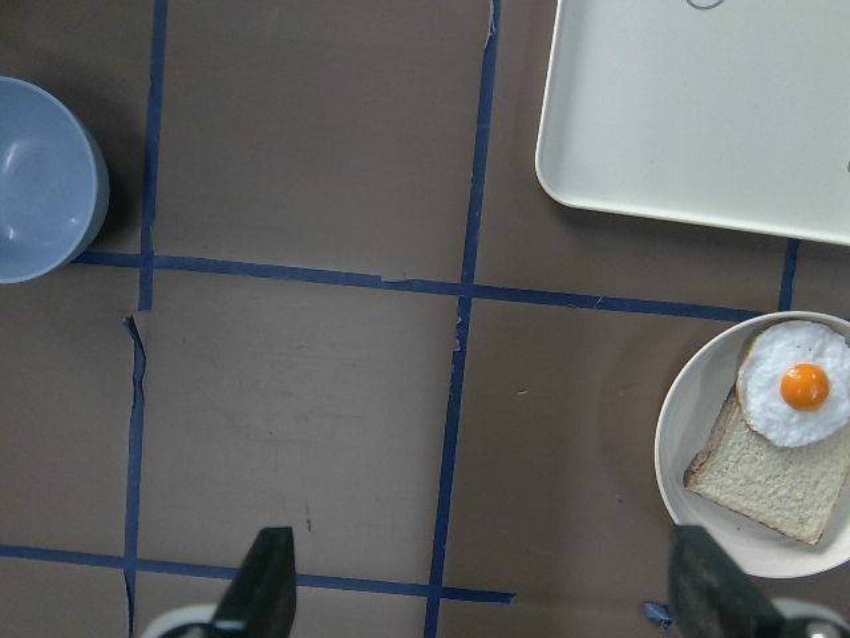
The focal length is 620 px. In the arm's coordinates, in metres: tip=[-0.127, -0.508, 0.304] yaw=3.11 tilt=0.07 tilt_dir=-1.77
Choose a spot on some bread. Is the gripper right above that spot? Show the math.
Bread: at (786, 488)
Where the gripper would land: (444, 378)
Gap right in the image ≈ 0.254 m
Gap up in the image ≈ -0.085 m
Image right, in the arm's axes = (cos(yaw), sin(yaw)) = (cos(3.11), sin(3.11)) = (-1.000, 0.032)
Image up, in the arm's axes = (-sin(yaw), cos(yaw)) = (-0.032, -1.000)
Move = gap right × image right + gap up × image up = 0.254 × (-1.000, 0.032) + (-0.085) × (-0.032, -1.000) = (-0.251, 0.093) m
New position = tip + move = (-0.127, -0.508) + (-0.251, 0.093) = (-0.378, -0.415) m
Length of the move = √((-0.251)² + 0.093²) = 0.268 m
Lined up (within 0.02 m)? 0.268 ≥ 0.02, so no
